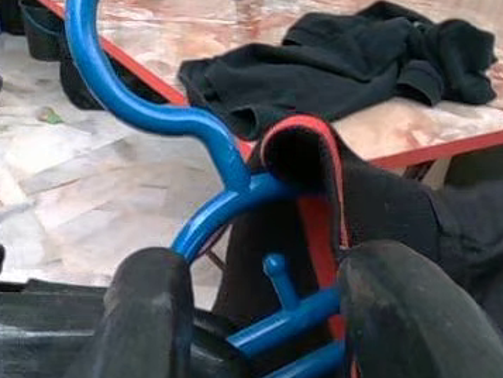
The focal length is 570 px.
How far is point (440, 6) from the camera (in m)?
1.051
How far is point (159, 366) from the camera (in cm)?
6.6
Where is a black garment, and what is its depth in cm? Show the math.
Location: (336, 66)
Edge pixels: (187, 90), (493, 43)
Apparent size = sqrt((493 - 187)^2 + (90 - 43)^2) = 310 px
Real size: about 39.0 cm
Distance = focal length * real size / apparent size = 570 * 39.0 / 310 = 71.7 cm
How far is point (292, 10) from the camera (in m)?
0.965
